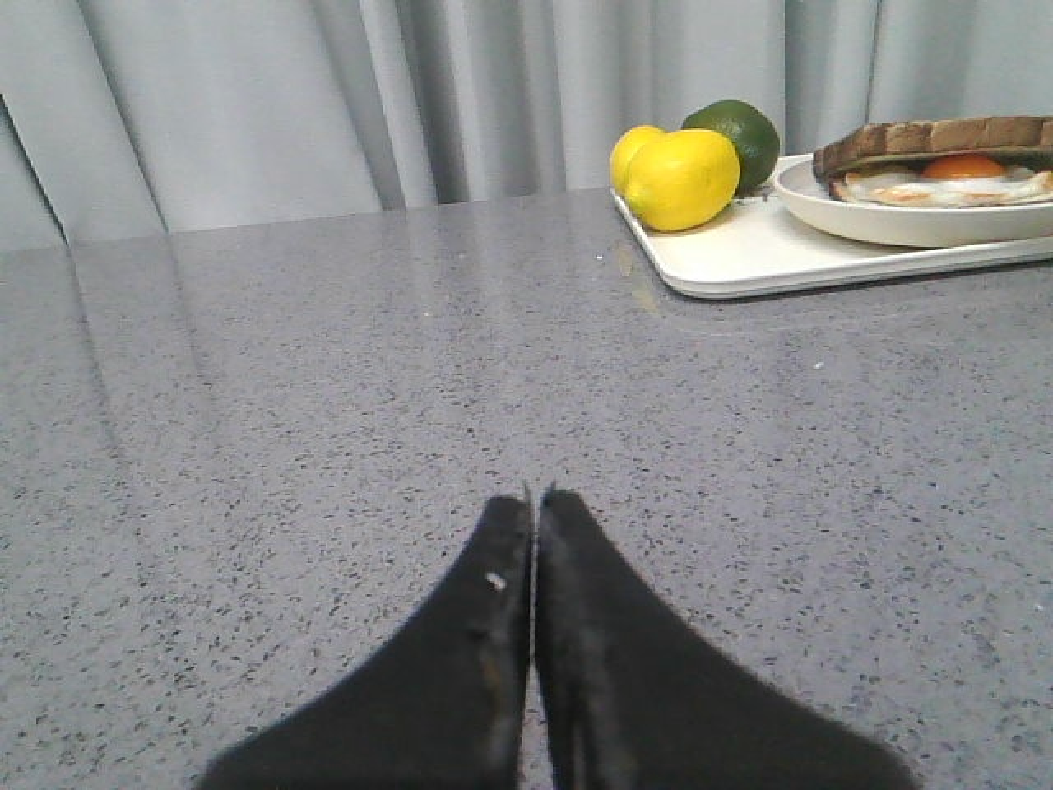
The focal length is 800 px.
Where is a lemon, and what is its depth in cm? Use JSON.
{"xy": [681, 176], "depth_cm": 50.8}
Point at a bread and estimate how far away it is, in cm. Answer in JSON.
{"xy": [1011, 135], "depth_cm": 46.2}
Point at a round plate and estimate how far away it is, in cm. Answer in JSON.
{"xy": [853, 221], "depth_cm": 44.8}
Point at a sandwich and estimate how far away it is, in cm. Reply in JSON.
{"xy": [960, 163], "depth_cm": 48.1}
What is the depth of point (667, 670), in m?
0.07
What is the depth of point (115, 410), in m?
0.38
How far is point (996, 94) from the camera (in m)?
0.72
